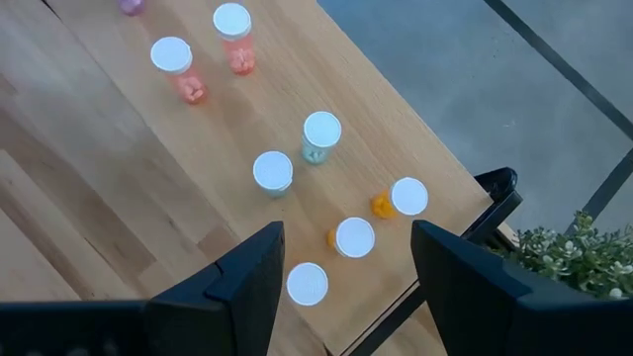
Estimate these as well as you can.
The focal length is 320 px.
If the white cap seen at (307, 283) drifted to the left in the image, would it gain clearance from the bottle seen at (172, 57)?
no

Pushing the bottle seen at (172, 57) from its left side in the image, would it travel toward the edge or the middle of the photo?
the middle

